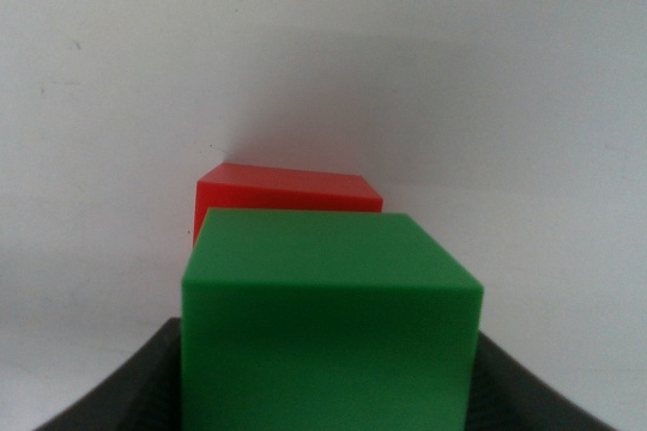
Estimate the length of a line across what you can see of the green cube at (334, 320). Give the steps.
Real span: about 5.3 cm
Opposite edges: (183, 320), (478, 320)
Span in pixels = 478 - 183 = 295 px
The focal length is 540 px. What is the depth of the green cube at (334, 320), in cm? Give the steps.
Distance from the camera = focal length * real span / span in pixels = 540 * 5.3 / 295 = 9.7 cm
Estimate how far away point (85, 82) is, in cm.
18.5
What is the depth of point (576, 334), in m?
0.198
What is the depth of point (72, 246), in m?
0.197
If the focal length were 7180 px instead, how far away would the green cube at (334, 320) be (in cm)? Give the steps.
Distance from the camera = focal length * real span / span in pixels = 7180 * 5.3 / 295 = 129.0 cm
